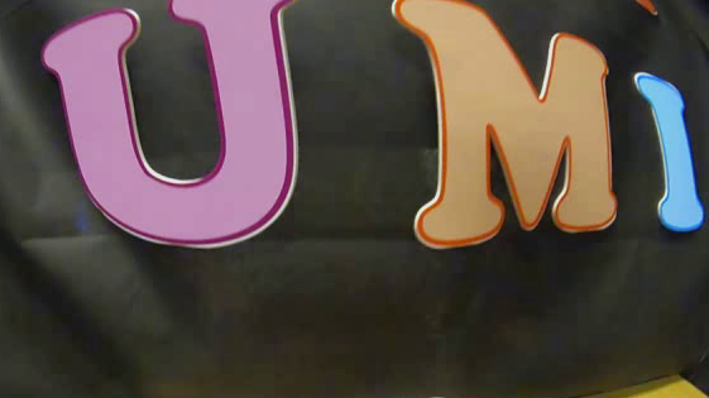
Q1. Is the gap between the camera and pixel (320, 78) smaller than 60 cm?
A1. Yes

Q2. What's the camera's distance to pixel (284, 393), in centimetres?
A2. The distance from the camera to pixel (284, 393) is 43 cm.

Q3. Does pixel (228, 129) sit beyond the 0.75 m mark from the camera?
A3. No

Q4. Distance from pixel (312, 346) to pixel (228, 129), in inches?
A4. Measured point to point, pixel (228, 129) and pixel (312, 346) are 11 in apart.

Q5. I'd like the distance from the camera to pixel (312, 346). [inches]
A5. The camera is separated from pixel (312, 346) by 17 in.

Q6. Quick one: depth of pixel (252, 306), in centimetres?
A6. Pixel (252, 306) appears at a camera distance of 40 cm.

